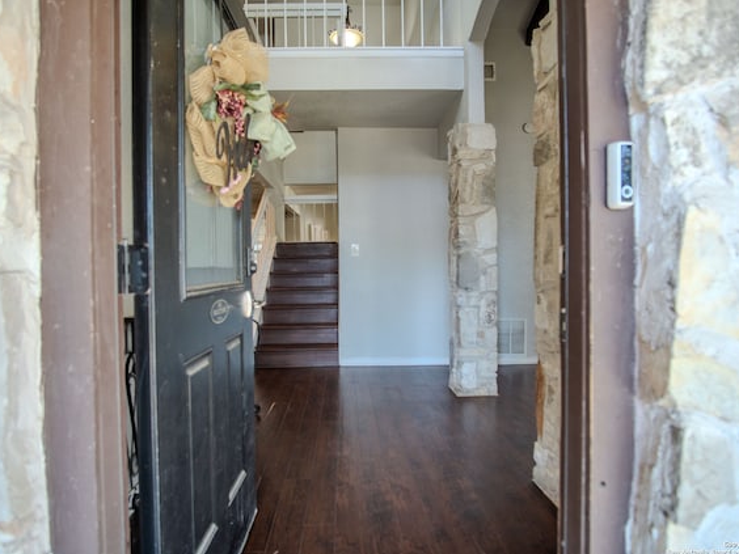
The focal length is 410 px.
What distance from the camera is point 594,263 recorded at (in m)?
0.79

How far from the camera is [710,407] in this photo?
2.37 feet

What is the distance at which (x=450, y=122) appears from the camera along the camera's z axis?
380cm

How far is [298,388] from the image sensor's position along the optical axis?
11.7ft

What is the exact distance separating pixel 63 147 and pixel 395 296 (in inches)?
151

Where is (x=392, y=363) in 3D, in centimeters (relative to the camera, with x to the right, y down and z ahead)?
(24, 92, 443)

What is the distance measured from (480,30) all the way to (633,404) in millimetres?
3086

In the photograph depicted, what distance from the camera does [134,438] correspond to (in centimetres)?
138

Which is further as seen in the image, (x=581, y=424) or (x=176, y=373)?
(x=176, y=373)

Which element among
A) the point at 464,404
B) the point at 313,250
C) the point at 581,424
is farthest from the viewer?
the point at 313,250

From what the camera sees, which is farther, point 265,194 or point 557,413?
point 265,194

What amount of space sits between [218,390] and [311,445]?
1.26 metres

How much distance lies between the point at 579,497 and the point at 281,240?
19.3 ft

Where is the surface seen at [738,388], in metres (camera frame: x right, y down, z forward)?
(0.63, 0.19, 0.72)

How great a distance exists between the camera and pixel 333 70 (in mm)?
3275

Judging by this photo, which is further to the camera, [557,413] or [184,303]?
[557,413]

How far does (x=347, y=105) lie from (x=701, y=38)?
128 inches

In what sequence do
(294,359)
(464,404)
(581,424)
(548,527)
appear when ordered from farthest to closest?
(294,359) → (464,404) → (548,527) → (581,424)

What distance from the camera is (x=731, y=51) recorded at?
724 millimetres

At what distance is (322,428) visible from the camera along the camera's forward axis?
2653 millimetres

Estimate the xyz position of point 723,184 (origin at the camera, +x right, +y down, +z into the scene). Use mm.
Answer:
(602, -158, 721)

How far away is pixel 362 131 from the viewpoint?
442 cm

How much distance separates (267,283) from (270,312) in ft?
1.64
